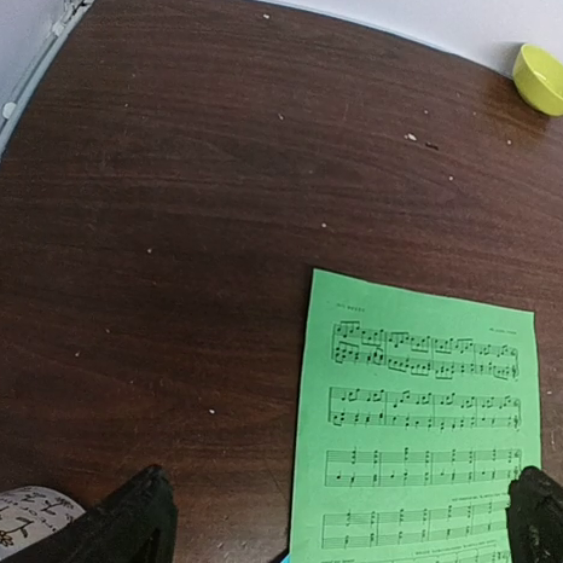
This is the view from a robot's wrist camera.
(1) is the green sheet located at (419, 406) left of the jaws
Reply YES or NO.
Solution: NO.
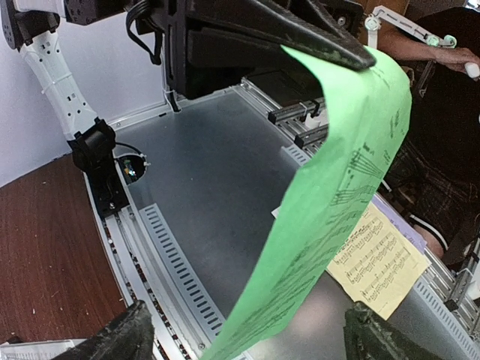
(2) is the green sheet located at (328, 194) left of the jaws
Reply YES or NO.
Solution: NO.
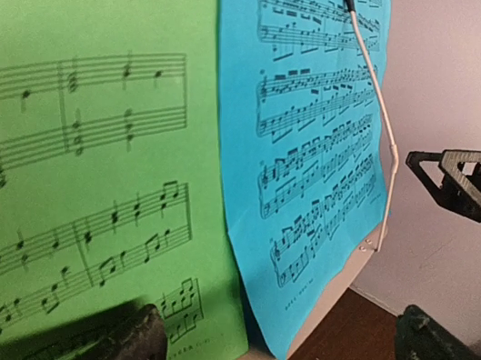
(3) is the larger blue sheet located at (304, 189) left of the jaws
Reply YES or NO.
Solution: NO.
